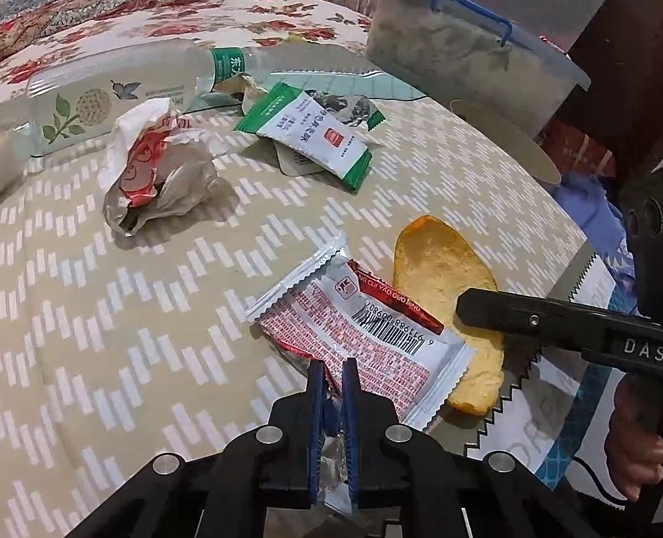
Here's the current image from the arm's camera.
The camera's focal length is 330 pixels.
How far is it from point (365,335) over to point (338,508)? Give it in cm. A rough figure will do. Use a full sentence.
The Euclidean distance from point (365,335) to point (338,508) measures 7 cm.
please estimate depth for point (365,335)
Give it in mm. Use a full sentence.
Point (365,335) appears at a camera distance of 131 mm.
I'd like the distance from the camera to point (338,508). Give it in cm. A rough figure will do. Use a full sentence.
Point (338,508) is at a depth of 10 cm.
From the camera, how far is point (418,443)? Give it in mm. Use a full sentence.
The z-distance from the camera to point (418,443) is 71 mm.
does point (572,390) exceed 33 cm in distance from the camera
No.
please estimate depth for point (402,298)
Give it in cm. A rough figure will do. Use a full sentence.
The camera sees point (402,298) at a depth of 14 cm.
